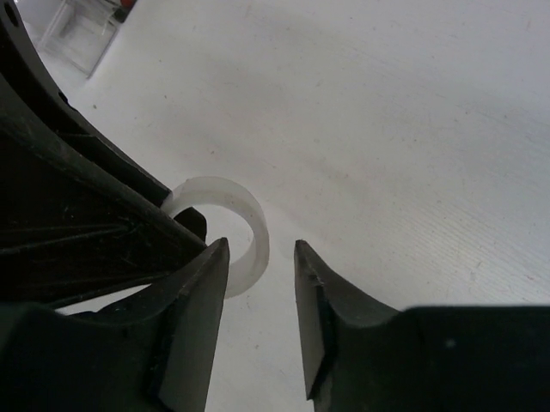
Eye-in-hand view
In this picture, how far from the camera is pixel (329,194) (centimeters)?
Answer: Roughly 27.8 cm.
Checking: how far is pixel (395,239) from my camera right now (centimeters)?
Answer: Roughly 25.3 cm.
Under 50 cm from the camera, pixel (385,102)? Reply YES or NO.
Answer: YES.
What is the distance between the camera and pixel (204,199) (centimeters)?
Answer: Roughly 14.7 cm.
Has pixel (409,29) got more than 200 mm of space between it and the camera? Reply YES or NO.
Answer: YES.
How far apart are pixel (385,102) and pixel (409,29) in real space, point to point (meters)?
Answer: Roughly 0.066 m.
